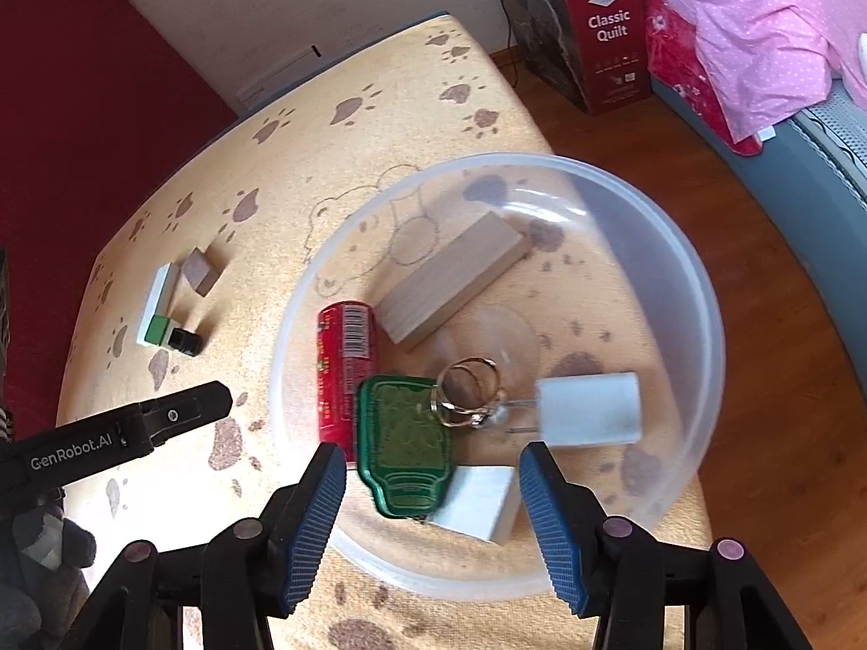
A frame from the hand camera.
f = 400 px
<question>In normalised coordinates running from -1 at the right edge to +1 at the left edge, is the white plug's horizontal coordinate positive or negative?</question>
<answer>Negative.</answer>
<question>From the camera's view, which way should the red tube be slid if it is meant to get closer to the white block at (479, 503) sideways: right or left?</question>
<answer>Right.</answer>
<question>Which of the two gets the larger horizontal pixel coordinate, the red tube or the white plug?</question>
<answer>The white plug.</answer>
